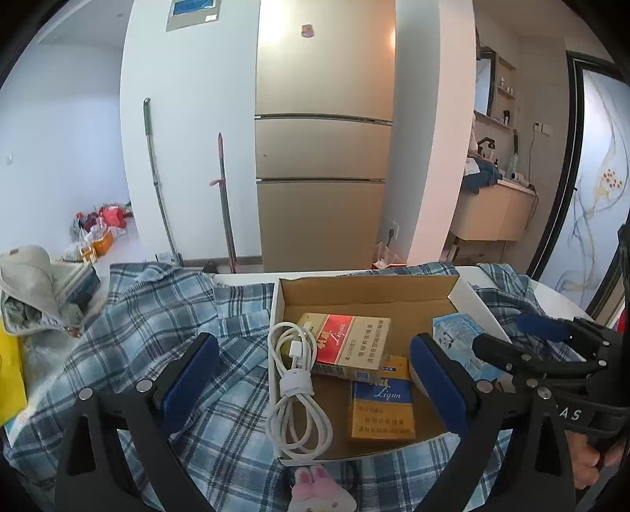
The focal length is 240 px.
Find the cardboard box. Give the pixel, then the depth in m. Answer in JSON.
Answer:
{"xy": [366, 294], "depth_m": 0.281}

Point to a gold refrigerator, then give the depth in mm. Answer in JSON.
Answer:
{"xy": [323, 158], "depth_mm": 846}

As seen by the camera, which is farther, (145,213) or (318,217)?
(145,213)

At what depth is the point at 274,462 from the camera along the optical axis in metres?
0.139

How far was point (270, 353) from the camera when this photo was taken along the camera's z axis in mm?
178

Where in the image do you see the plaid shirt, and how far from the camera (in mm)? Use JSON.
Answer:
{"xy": [158, 315], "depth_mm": 223}

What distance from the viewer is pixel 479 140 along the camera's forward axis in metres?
1.287

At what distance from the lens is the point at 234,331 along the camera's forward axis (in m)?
0.247

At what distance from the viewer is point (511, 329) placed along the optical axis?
0.780 ft

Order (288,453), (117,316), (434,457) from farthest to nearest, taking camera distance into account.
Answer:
(117,316), (434,457), (288,453)

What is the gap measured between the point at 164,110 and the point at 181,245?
3.000ft

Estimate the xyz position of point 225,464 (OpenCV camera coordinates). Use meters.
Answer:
(-0.068, 0.152, 0.129)

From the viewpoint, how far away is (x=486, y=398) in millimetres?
56

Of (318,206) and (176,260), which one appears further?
(176,260)

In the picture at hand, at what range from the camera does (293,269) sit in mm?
1113

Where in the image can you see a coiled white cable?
(295,390)

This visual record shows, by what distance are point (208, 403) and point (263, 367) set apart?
6.5 centimetres

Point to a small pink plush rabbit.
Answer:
(315, 488)

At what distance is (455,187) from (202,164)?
1.409 meters

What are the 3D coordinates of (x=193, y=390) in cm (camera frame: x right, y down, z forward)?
(-4.8, 5.0, 7.8)

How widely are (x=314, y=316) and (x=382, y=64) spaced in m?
0.945

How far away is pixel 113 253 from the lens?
1.671 metres
